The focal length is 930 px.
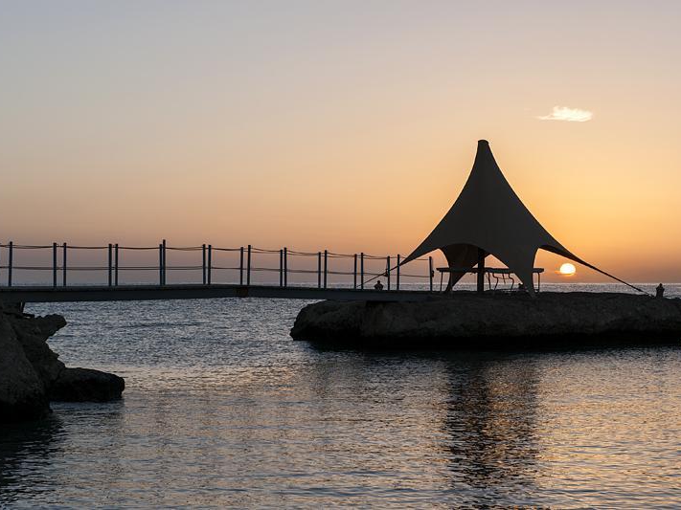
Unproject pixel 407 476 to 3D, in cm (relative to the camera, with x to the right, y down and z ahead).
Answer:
(95, 314, 1315)

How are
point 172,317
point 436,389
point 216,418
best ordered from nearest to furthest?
point 216,418, point 436,389, point 172,317

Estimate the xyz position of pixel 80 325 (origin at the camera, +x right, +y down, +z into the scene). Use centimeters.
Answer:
(-1670, 456, 6024)

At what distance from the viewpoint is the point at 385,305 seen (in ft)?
116

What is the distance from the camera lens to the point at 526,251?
121 ft

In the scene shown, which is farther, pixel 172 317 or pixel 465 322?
pixel 172 317

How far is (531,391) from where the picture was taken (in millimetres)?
22990

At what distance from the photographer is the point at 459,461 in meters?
14.3

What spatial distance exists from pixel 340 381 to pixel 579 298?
52.3ft

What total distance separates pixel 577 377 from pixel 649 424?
27.0ft

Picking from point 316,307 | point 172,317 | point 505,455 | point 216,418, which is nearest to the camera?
point 505,455

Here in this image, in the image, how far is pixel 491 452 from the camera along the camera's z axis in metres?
15.1

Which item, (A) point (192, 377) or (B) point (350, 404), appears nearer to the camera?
(B) point (350, 404)

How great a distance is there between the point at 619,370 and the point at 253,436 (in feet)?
50.1

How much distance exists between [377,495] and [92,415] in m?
8.72

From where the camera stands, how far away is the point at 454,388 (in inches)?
924

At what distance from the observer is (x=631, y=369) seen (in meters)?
28.3

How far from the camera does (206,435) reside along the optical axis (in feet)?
54.5

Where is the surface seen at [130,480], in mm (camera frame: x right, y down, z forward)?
(-2904, 3130, 12954)

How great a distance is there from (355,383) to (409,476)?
11.8 metres

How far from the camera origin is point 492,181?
38.6 metres

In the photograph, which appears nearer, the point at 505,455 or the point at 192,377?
the point at 505,455

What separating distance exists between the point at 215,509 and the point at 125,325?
1994 inches
